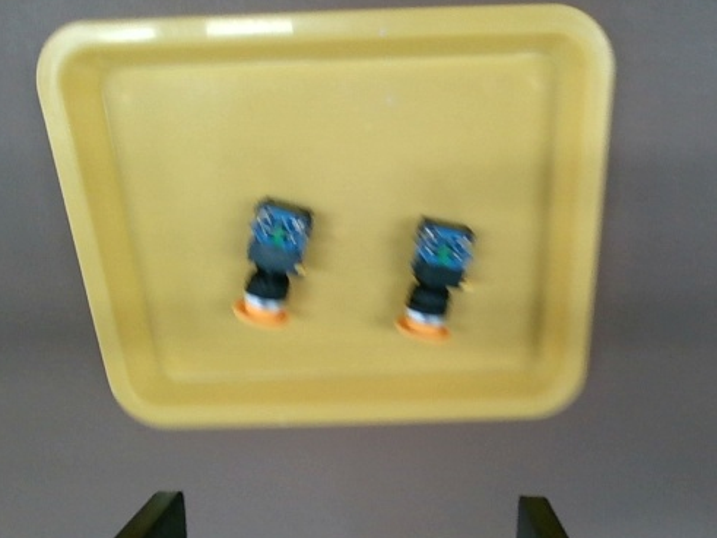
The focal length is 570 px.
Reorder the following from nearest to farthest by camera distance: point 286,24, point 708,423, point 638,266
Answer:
point 286,24
point 638,266
point 708,423

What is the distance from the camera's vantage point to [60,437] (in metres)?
0.456

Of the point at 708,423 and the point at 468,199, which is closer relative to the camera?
the point at 468,199

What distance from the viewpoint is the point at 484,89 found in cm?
35.4

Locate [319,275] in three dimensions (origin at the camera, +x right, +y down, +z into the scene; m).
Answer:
(-0.027, 0.005, 0.401)

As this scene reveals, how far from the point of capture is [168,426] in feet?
1.463

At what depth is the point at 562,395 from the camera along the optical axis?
1.275ft

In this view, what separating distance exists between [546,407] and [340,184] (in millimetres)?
213

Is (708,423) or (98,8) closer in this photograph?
(98,8)

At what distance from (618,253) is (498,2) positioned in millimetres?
180

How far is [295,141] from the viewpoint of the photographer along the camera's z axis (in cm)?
37.3

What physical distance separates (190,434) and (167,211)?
0.584ft

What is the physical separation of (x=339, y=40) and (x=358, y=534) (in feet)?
1.248

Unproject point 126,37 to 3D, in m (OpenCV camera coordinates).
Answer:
(-0.132, -0.132, 0.337)

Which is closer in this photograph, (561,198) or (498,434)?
(561,198)

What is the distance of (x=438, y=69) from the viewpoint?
1.158 ft

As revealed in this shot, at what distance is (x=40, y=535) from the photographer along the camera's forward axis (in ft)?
1.603

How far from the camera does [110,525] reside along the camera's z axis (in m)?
0.480

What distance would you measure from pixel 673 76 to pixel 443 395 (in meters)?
0.257

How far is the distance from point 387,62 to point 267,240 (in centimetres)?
13.3

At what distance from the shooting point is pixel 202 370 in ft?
1.409

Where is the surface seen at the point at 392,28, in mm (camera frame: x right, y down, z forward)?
(20, -136, 328)

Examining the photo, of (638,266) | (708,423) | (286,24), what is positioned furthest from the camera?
(708,423)
